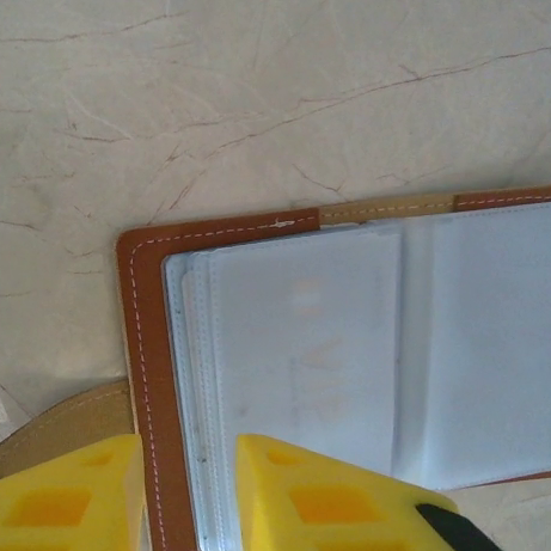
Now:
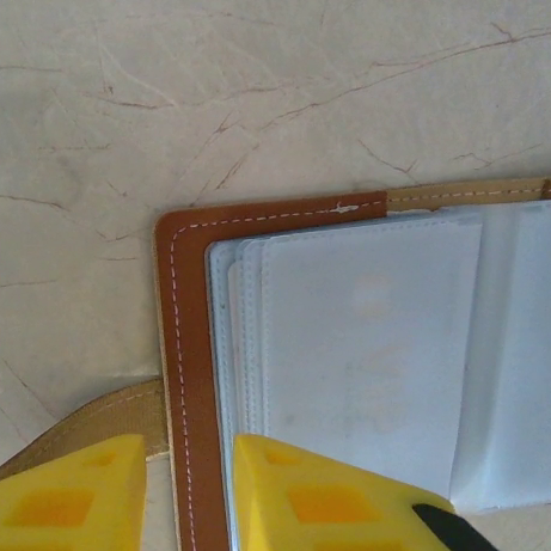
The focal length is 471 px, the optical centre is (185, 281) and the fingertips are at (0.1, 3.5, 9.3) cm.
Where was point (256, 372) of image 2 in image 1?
[210, 369]
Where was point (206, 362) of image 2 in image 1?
[166, 362]
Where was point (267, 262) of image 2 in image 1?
[214, 271]
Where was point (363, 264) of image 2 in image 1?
[299, 271]
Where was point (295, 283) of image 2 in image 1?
[241, 289]
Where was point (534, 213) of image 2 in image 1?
[447, 224]
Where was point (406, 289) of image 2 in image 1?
[339, 292]
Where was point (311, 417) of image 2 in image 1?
[261, 409]
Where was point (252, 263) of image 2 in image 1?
[202, 272]
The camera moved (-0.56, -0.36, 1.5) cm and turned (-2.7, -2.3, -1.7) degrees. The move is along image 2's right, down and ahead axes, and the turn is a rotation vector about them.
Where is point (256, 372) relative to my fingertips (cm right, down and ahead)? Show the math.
Match in image 1: (210, 369)
Lens distortion: small
Without the rotation = (210, 369) rotated by (2.7, 2.3, 1.7) degrees = (226, 347)
Shift in x = 226 - 256 = -30 px
Pixels from centre = 226 - 185 = 41 px
Depth = (focal length × move right - pixels from centre × move ahead) / shift = (471 × (-0.56) - 41 × 1.5) / (-30) = (-263.76 - 61.5) / (-30) = -325.26 / (-30) = 10.8 cm
Right of the camera = (x - centre x) × depth / focal length = (256 - 185) × 10.8 / 471 = 1.6 cm
Down from the camera = (y - centre y) × depth / focal length = (372 - 281) × 10.8 / 471 = 2.1 cm
Offset = (right, down, depth) - fingertips = (1.6, 2.1, 10.8) - (0.1, 3.5, 9.3) = (1.5, -1.4, 1.5) cm
Between the fingers? no
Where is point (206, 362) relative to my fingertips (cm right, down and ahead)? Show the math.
Match in image 1: (166, 362)
Lens distortion: small
Without the rotation = (166, 362) rotated by (2.7, 2.3, 1.7) degrees = (183, 339)
Shift in x = 183 - 206 = -23 px
Pixels from centre = 183 - 185 = -2 px
Depth = (focal length × move right - pixels from centre × move ahead) / shift = (471 × (-0.56) - (-2) × 1.5) / (-23) = (-263.76 - (-3)) / (-23) = -260.76 / (-23) = 11.3 cm
Right of the camera = (x - centre x) × depth / focal length = (206 - 185) × 11.3 / 471 = 0.5 cm
Down from the camera = (y - centre y) × depth / focal length = (362 - 281) × 11.3 / 471 = 1.9 cm
Offset = (right, down, depth) - fingertips = (0.5, 1.9, 11.3) - (0.1, 3.5, 9.3) = (0.4, -1.6, 2.0) cm
Between the fingers? no
